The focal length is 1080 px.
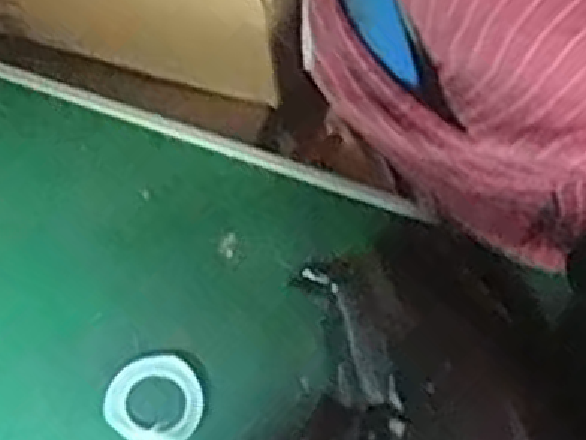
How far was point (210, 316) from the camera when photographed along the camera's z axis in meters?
0.709

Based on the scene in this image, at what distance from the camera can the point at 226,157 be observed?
2.457ft

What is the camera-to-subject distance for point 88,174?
0.746 m

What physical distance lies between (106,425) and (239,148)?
0.205 m

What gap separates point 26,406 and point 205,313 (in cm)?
12.7

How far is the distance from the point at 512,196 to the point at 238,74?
237 millimetres

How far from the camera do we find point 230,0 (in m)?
0.686

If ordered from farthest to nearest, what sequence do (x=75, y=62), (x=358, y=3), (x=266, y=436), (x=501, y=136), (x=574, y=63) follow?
(x=75, y=62) > (x=266, y=436) > (x=358, y=3) > (x=501, y=136) > (x=574, y=63)

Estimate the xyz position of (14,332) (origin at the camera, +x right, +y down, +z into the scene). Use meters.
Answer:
(-0.179, 0.072, 0.697)

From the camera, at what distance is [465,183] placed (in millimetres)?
601

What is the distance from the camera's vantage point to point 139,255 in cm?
72.5

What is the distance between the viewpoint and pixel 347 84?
0.593 metres

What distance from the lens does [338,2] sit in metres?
0.589

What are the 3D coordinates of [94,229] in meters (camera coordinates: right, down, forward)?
(-0.134, 0.006, 0.729)

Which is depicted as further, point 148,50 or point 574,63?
point 148,50

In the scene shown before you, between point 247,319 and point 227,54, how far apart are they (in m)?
0.179

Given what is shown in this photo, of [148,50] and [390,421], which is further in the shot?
[148,50]

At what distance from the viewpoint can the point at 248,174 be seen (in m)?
0.744

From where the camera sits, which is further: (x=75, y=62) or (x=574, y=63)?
(x=75, y=62)

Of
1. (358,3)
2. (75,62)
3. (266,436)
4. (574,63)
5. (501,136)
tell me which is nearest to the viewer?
(574,63)

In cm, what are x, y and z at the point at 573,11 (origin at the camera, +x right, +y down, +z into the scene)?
(8.8, -6.6, 33.6)

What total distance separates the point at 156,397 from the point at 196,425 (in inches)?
1.24

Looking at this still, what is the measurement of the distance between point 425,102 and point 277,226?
0.182m
